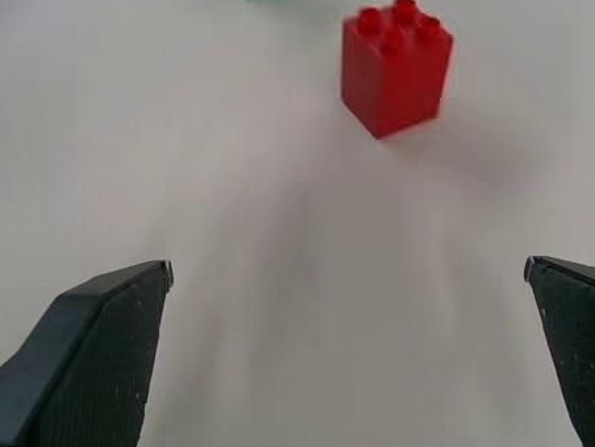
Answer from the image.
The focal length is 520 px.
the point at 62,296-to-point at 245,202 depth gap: 12.7 cm
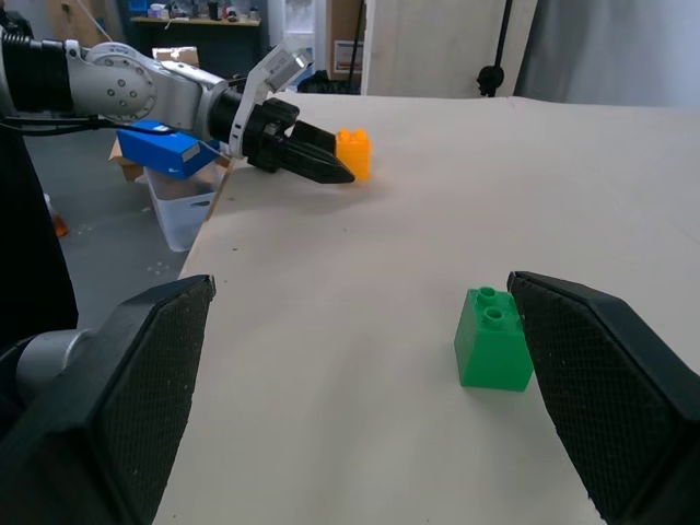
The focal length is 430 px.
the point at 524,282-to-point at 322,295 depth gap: 17.7 cm
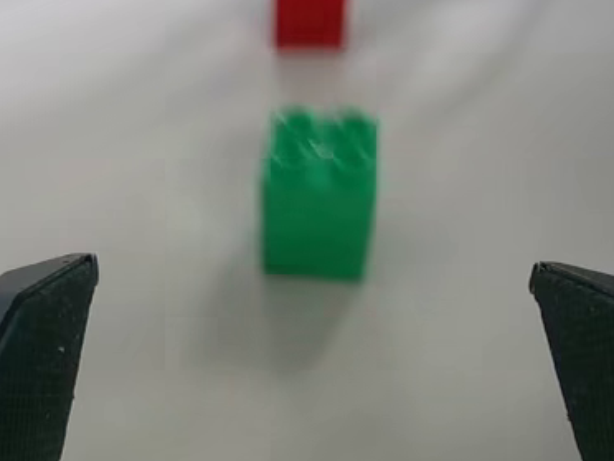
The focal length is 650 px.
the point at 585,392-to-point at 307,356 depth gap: 8.8 cm
